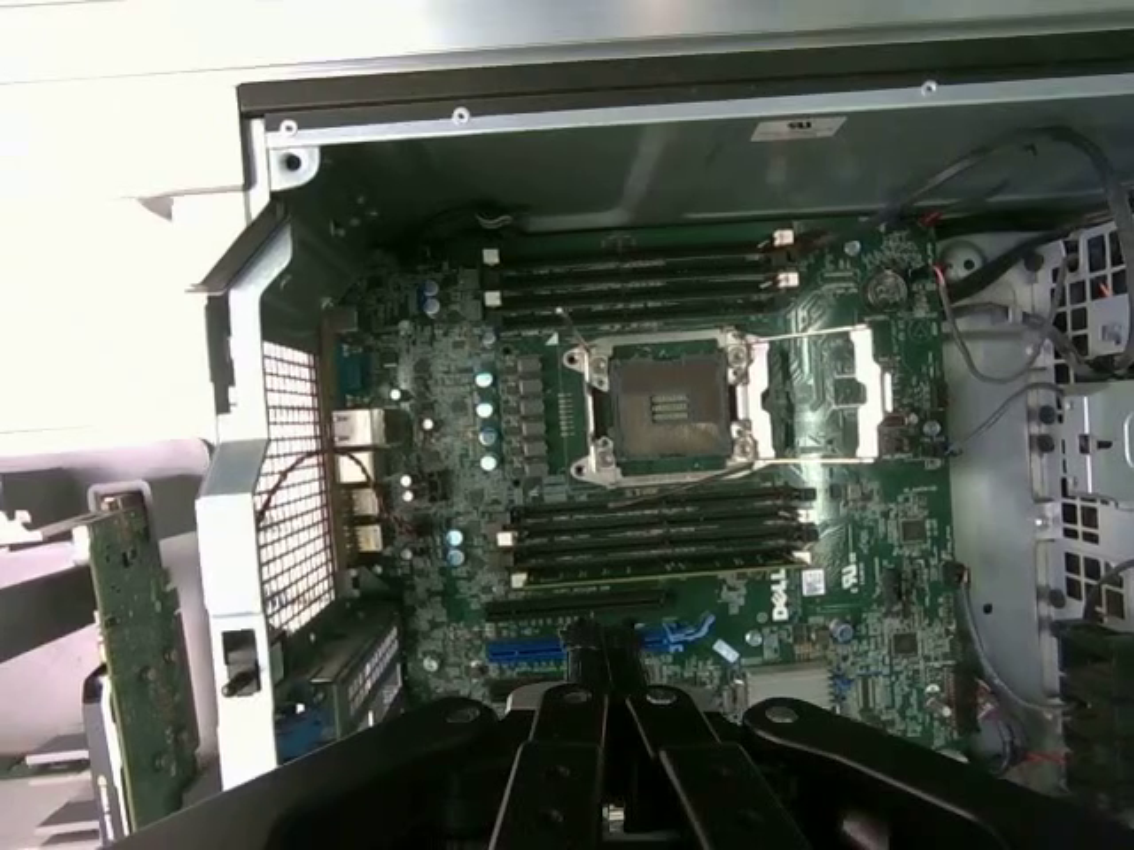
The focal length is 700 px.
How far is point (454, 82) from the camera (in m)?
0.200
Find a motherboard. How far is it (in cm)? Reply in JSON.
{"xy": [670, 429], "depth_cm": 35.2}
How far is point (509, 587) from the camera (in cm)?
35.4
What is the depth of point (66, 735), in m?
0.359
